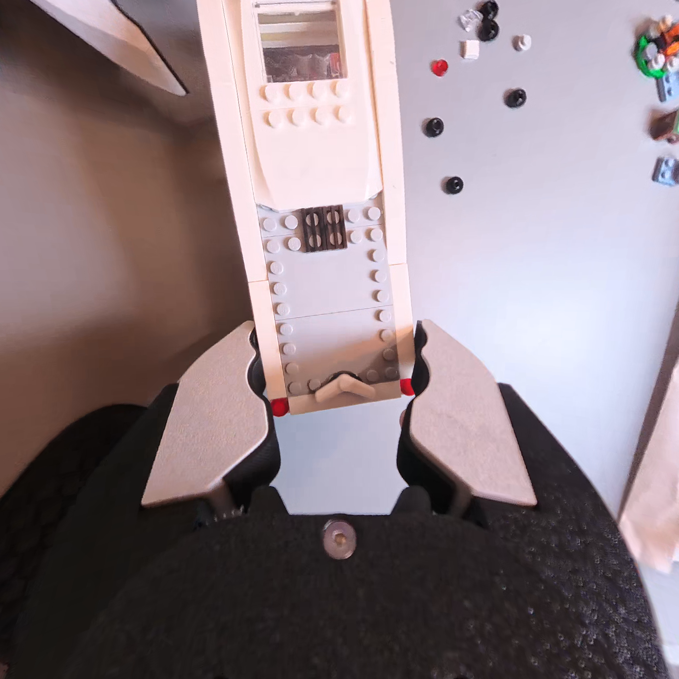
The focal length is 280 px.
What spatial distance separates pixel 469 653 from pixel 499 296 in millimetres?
202

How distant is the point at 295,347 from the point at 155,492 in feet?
0.215

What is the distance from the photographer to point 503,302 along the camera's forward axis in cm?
20.1

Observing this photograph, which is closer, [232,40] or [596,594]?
[596,594]

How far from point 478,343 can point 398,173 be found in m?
0.140

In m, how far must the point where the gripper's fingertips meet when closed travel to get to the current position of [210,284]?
0.092

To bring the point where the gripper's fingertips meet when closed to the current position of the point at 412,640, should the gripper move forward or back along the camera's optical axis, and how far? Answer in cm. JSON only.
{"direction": "back", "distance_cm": 10.5}

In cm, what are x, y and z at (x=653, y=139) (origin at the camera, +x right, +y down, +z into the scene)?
(21.6, -13.8, 19.7)

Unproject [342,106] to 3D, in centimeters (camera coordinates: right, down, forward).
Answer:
(0.1, -8.0, 9.8)

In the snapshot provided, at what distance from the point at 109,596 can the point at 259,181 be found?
11.3 cm

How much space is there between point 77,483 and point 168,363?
84 mm

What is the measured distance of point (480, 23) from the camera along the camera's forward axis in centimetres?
17.5

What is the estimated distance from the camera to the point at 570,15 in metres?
0.180

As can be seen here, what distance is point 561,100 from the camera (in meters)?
0.186

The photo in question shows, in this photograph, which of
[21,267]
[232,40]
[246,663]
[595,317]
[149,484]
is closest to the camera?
[246,663]

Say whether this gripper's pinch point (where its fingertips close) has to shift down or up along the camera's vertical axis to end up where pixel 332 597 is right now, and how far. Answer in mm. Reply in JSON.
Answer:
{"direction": "down", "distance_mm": 47}

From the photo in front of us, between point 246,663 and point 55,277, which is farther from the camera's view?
point 55,277

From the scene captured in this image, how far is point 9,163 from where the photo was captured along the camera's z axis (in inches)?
6.26

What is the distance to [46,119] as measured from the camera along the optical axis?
0.519 feet

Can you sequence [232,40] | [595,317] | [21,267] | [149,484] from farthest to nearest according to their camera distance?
[595,317]
[21,267]
[232,40]
[149,484]

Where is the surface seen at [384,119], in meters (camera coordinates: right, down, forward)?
(0.016, -0.079, 0.101)

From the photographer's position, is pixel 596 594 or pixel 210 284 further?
pixel 210 284

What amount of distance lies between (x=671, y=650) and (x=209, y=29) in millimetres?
517

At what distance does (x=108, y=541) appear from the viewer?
0.173ft

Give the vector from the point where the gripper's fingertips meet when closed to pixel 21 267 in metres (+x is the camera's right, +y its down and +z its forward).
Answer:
(-0.186, -0.033, 0.022)

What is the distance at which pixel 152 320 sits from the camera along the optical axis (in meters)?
0.178

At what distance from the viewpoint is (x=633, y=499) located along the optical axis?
0.230 meters
